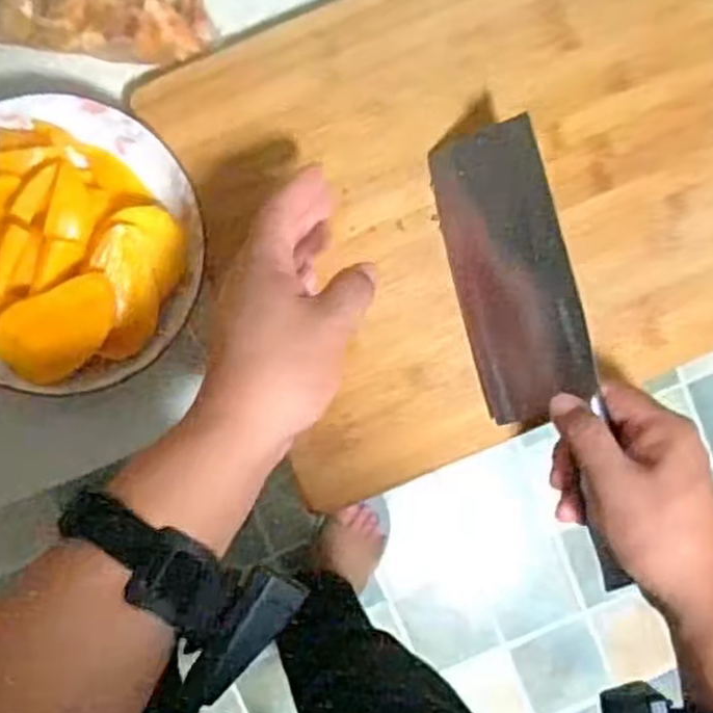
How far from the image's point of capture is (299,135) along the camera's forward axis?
518 millimetres

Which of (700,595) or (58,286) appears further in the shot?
(58,286)

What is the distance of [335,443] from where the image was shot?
0.51 metres

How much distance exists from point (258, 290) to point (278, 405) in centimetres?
5.9

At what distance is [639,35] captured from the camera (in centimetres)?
52.4

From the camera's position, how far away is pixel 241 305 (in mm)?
402

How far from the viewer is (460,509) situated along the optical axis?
1.37 m

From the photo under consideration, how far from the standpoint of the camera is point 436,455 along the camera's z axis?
0.52 meters

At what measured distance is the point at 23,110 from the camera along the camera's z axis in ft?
1.63

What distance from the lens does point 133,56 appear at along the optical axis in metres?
0.51

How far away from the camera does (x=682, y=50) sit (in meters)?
0.53

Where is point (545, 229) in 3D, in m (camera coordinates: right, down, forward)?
(0.114, -0.076, 0.495)

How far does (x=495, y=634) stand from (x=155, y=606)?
1.13 m

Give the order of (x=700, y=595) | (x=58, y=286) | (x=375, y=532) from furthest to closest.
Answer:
(x=375, y=532)
(x=58, y=286)
(x=700, y=595)

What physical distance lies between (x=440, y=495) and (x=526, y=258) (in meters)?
0.92

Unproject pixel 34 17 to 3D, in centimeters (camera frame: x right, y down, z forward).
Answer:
(-19.0, -19.9, 49.6)

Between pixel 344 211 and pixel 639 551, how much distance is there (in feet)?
0.88

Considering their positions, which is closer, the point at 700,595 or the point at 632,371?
the point at 700,595

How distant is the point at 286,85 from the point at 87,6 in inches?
4.74

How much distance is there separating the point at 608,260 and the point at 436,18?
0.612 feet

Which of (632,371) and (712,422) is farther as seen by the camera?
(712,422)

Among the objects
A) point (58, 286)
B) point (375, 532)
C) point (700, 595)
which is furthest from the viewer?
point (375, 532)

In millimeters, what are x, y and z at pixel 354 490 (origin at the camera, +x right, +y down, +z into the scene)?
(-1, 86, 511)
